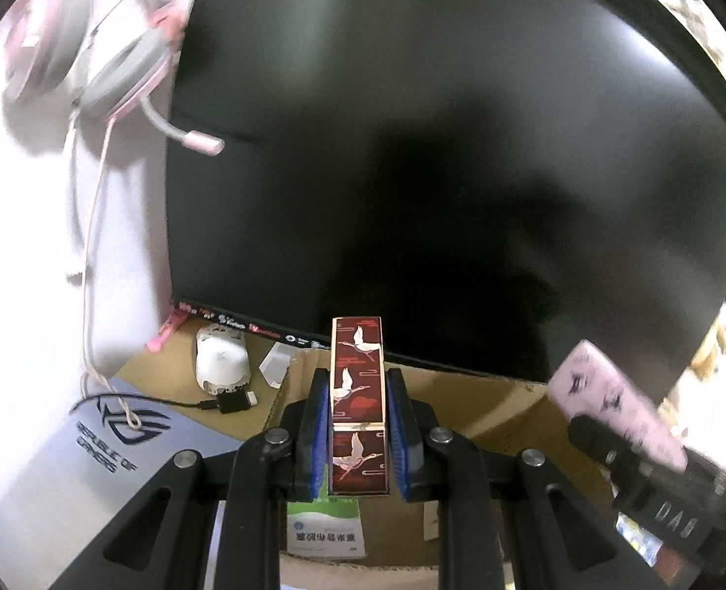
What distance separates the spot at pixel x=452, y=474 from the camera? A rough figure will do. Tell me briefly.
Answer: Close to 6 cm.
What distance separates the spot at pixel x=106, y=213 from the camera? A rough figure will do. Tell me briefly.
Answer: Close to 23 cm.
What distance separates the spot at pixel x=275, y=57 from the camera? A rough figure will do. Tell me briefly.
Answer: Close to 14 cm.
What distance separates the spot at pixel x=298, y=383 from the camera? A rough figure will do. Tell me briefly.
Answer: Close to 22 cm.
